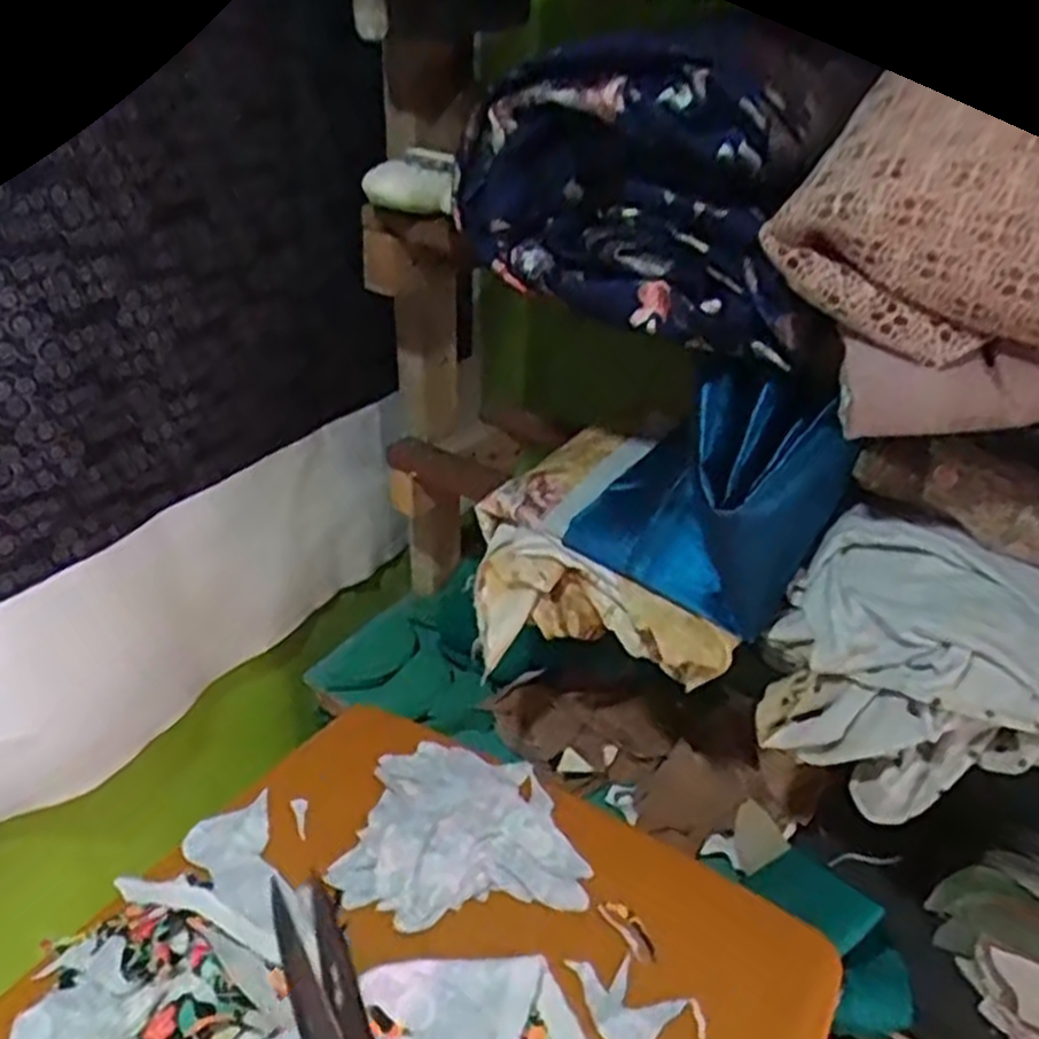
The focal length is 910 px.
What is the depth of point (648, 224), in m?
0.587
